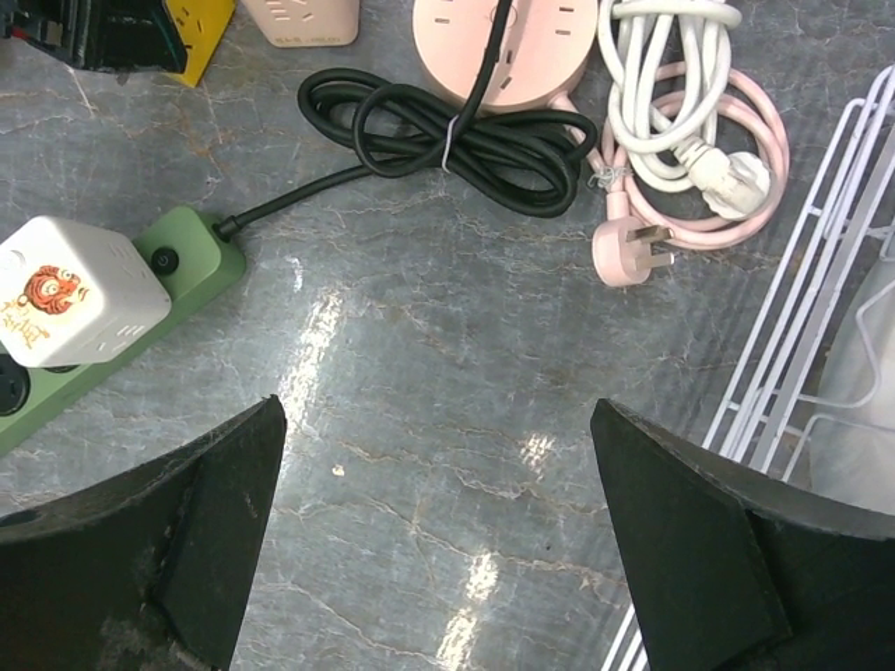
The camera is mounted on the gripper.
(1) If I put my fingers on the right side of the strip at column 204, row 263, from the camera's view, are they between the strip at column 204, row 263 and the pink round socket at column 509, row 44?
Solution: yes
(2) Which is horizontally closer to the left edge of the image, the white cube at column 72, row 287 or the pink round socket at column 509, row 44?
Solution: the white cube
